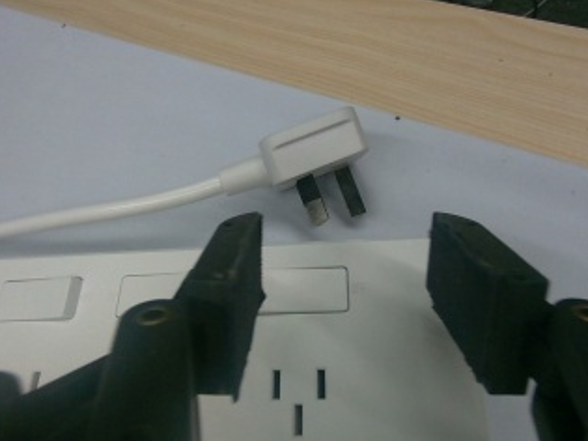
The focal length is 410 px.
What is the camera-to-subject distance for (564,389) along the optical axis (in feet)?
0.194

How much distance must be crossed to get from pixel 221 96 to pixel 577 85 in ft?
0.566

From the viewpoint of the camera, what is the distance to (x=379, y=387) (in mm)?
108

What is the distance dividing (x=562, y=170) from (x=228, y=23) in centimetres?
20.0

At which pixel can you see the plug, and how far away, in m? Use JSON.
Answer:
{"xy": [316, 156], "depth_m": 0.135}

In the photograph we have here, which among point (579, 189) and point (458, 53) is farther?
point (458, 53)

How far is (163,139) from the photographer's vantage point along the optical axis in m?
0.191

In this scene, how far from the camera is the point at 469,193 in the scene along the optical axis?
0.153 m

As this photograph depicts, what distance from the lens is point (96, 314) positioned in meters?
0.132

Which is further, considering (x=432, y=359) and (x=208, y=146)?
(x=208, y=146)

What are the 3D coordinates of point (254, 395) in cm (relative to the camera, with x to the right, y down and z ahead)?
(-1.1, 4.9, 11.3)

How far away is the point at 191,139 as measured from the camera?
0.188 m

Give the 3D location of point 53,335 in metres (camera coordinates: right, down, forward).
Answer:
(-0.077, 0.037, 0.132)

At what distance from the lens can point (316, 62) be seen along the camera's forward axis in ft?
0.735

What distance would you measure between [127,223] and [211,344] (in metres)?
0.121

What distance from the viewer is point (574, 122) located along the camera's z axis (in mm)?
183

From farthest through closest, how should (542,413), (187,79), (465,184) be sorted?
(187,79) > (465,184) > (542,413)

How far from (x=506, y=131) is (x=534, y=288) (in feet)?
0.473
